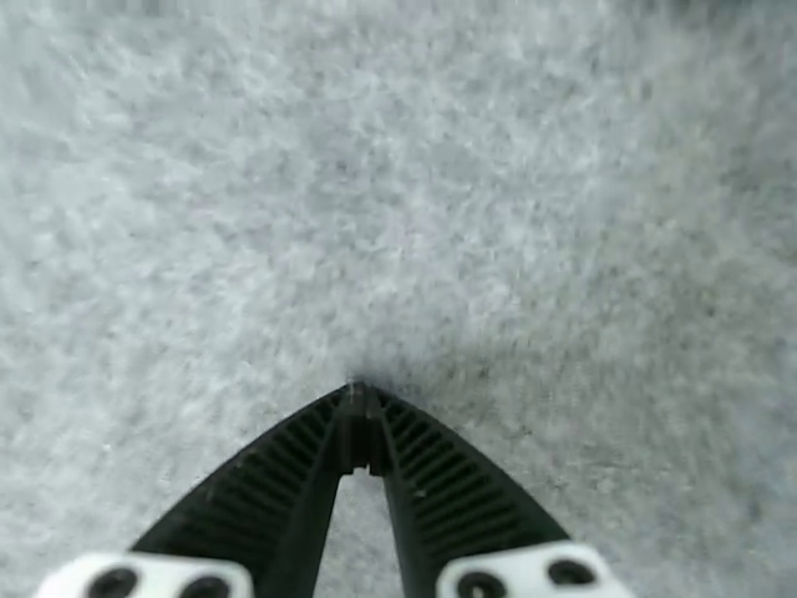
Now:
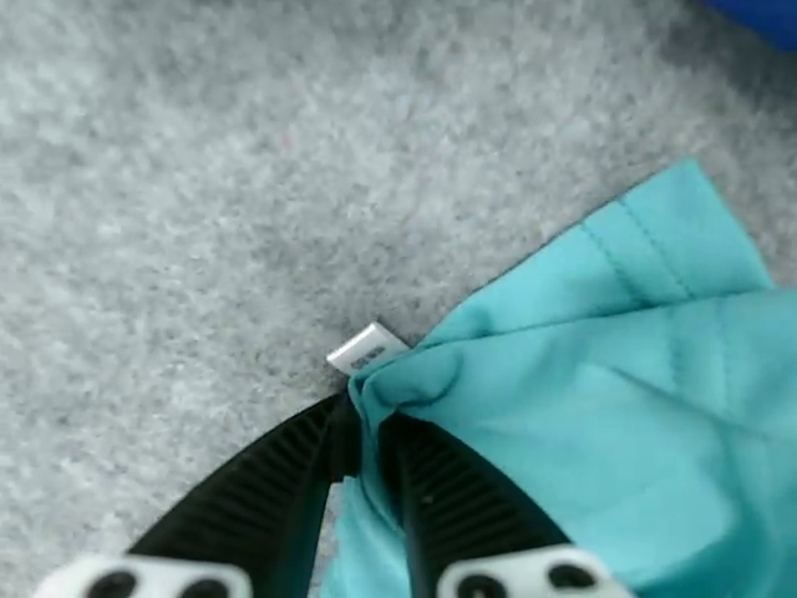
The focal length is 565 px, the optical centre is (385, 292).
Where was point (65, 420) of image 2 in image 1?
[480, 378]
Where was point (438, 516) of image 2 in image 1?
on the gripper
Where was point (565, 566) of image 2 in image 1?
on the gripper
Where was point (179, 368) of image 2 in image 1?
[613, 310]
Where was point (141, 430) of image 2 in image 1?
[554, 387]
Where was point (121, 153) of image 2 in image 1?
[617, 81]
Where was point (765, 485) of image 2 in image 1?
out of view
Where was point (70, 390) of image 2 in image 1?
[495, 342]
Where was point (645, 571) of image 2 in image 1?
out of view
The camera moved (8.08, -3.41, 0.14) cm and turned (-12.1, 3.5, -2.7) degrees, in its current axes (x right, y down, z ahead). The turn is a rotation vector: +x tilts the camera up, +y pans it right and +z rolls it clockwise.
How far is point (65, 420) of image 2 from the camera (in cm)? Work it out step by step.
Same point in image 1: (480, 378)
Lens distortion: small
Without the rotation = (480, 378) rotated by (12.1, -3.5, 2.7) degrees = (443, 261)
Shift in x = 443 − 65 = 378 px
Pixels from centre = 443 − 385 = 58 px
Depth = (focal length × move right − pixels from centre × move ahead) ÷ shift = (565 × 8.08 − 58 × 0.14) ÷ 378 = (4565.2 − 8.12) ÷ 378 = 4557.08 ÷ 378 = 12.1 cm
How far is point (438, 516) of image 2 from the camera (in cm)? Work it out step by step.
Same point in image 1: it moves with the camera, so can't triangulate
Estimated depth ≈ 8.6 cm
